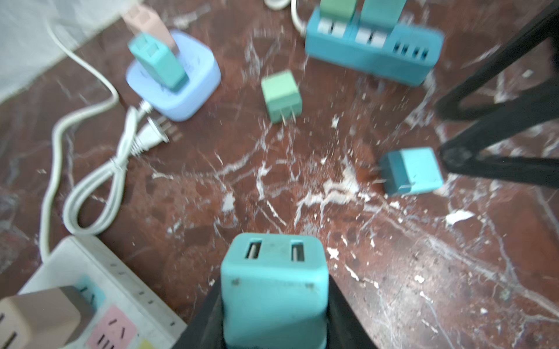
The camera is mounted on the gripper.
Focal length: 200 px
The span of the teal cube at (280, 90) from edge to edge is 41 mm.
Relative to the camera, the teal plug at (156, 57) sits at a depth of 197 mm.
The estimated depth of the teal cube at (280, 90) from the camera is 233 mm.
